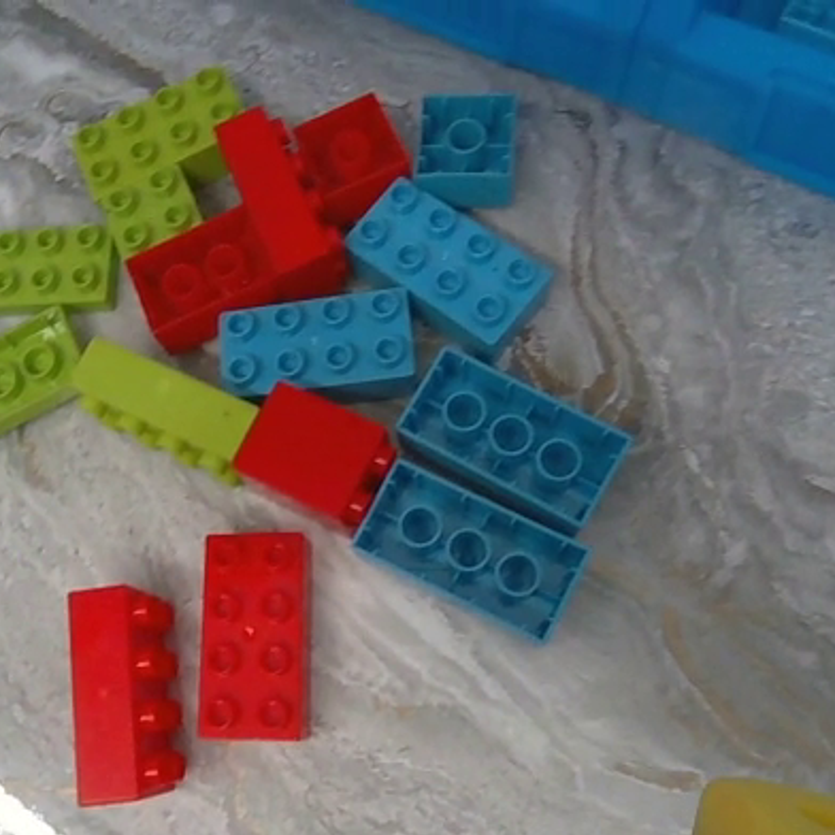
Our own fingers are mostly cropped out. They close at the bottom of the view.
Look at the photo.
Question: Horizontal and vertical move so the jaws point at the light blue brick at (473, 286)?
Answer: Just 52 mm to the right and 23 mm up.

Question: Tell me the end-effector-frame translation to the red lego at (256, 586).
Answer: Using the gripper's own axes, the move from the fingertips to the red lego at (256, 586) is 18 mm to the left, 60 mm down and 155 mm forward.

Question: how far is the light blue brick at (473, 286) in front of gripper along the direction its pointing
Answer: Looks like 205 mm.

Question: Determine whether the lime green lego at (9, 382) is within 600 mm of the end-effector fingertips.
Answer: Yes

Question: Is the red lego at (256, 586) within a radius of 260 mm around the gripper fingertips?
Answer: Yes

